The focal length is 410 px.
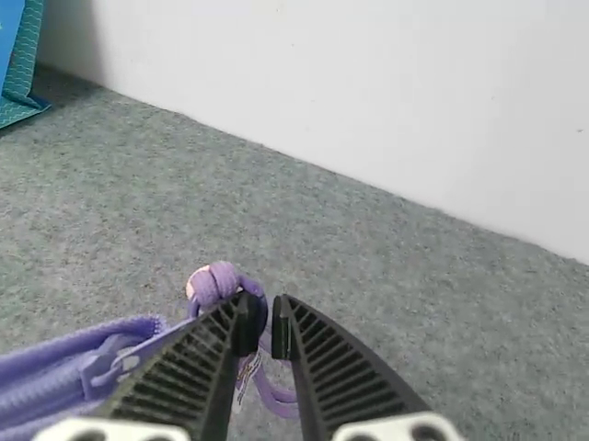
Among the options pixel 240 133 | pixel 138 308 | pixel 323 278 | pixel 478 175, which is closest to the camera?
pixel 138 308

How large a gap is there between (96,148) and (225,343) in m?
0.387

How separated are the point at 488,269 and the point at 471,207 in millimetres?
77

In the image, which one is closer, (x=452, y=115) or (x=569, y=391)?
(x=569, y=391)

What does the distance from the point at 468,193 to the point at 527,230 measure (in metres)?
0.073

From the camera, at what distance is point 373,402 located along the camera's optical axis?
0.269ft

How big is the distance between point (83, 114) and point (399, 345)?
40.2cm

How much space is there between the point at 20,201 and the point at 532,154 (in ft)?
1.493

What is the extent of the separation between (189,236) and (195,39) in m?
0.205

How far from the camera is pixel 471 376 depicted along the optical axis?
0.315 m

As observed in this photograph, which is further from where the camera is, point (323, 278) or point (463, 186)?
point (463, 186)

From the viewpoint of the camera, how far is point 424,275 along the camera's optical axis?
37.2 centimetres

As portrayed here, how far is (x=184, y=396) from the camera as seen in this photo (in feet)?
0.272

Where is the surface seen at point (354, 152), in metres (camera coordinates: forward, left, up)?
(0.442, -0.055, 0.073)

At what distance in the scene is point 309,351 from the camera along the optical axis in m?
0.101

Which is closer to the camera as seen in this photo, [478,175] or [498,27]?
[498,27]

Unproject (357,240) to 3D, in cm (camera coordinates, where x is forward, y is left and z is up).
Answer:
(38.9, -5.1, -1.8)

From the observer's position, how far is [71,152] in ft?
1.356

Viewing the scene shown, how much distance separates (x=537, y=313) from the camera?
361 millimetres

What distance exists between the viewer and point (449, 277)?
374 millimetres

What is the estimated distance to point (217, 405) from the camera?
0.087 m

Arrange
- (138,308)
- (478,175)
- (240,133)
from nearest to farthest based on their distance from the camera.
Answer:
1. (138,308)
2. (478,175)
3. (240,133)

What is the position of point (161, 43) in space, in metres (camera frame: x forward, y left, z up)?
(0.436, 0.149, 0.186)
